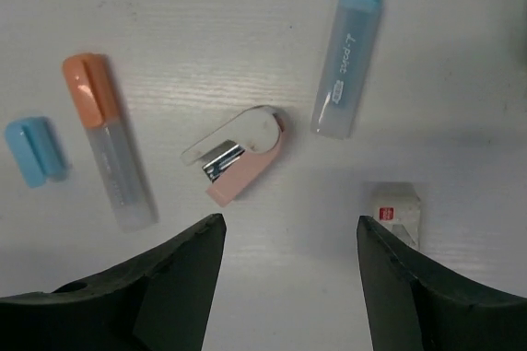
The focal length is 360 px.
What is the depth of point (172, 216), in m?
0.251
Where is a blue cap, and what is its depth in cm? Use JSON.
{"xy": [31, 143], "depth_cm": 23.6}
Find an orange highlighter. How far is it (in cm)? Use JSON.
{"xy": [85, 70], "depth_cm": 21.7}
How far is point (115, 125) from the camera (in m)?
0.231
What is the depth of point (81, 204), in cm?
25.6
